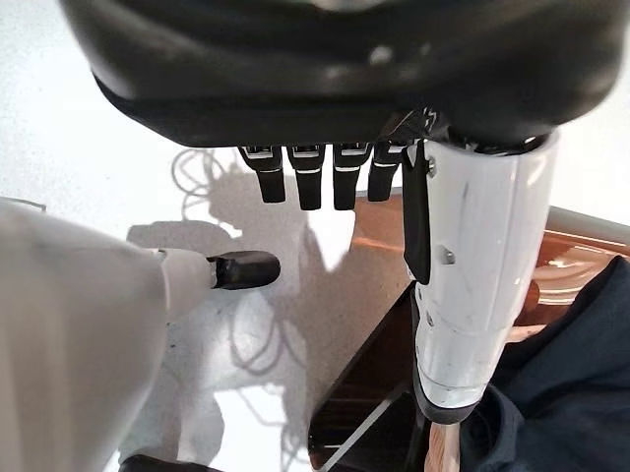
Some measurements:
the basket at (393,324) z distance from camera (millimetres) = 330
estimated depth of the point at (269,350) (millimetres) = 525
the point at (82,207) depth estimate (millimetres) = 485
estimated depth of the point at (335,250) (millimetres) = 566
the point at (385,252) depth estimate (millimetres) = 587
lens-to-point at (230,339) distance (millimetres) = 513
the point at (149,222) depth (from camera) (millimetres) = 501
